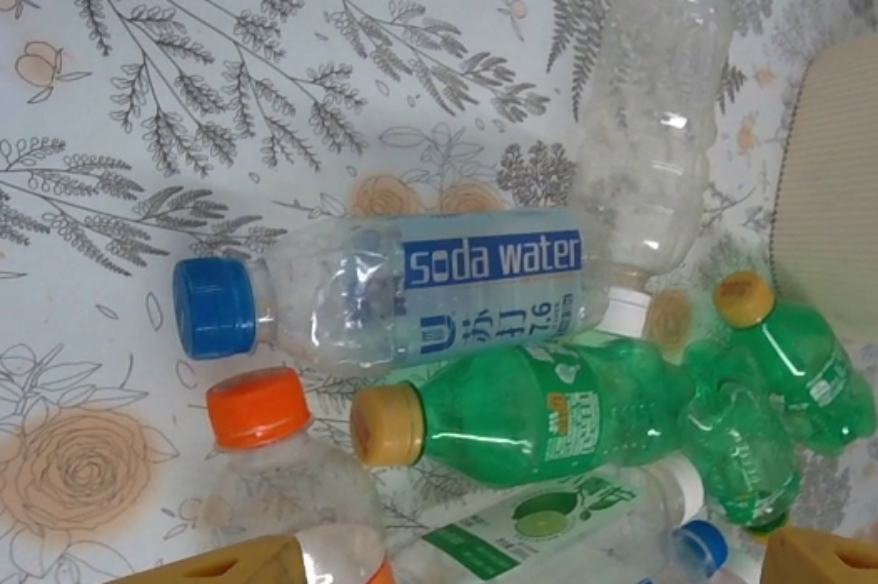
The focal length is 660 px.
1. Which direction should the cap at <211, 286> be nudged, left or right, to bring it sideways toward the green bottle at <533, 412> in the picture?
Right
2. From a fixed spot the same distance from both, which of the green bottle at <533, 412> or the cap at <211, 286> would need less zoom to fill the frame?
The green bottle
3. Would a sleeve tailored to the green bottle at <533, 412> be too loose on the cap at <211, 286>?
Yes
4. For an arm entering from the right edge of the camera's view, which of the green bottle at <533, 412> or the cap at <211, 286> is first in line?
The green bottle
